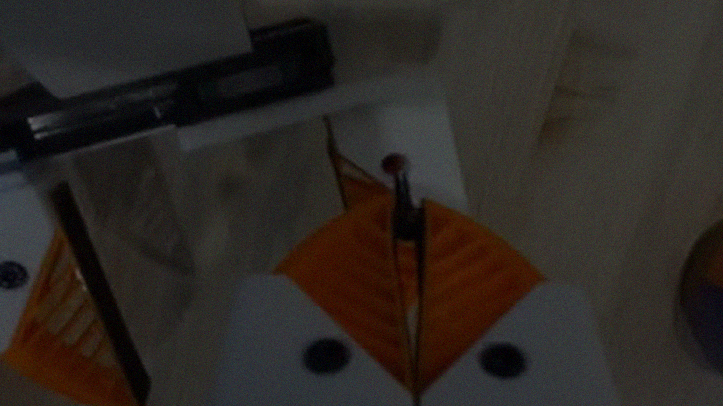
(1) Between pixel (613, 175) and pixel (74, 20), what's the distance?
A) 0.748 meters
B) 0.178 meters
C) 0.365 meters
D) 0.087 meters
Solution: C)
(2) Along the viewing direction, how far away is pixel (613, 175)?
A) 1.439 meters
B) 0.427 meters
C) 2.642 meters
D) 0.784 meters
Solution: B)
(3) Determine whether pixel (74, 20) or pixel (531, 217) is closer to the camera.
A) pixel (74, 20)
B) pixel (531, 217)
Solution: A)
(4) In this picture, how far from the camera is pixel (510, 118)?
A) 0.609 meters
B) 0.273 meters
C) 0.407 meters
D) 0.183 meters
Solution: C)
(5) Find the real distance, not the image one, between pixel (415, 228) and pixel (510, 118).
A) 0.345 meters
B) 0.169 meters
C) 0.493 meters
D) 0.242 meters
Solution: D)
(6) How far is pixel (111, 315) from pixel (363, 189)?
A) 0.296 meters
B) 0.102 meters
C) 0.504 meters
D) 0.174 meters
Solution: B)
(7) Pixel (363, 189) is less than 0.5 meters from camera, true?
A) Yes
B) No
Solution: A)
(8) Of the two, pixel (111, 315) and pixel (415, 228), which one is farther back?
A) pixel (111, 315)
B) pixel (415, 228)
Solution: A)
